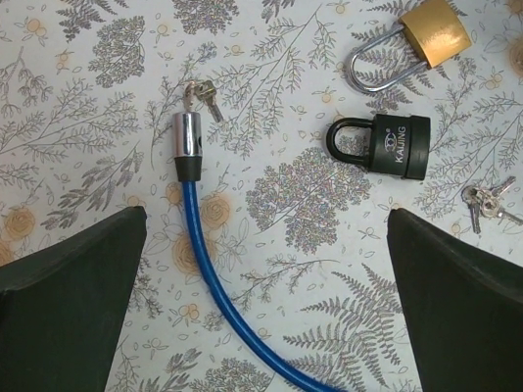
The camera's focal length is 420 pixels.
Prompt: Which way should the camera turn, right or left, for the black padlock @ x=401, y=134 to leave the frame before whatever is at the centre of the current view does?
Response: left

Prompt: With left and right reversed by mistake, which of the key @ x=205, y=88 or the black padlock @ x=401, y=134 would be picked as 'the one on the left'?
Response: the black padlock

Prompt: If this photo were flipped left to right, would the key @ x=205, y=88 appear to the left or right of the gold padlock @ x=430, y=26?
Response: right

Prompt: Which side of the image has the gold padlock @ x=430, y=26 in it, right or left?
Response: right

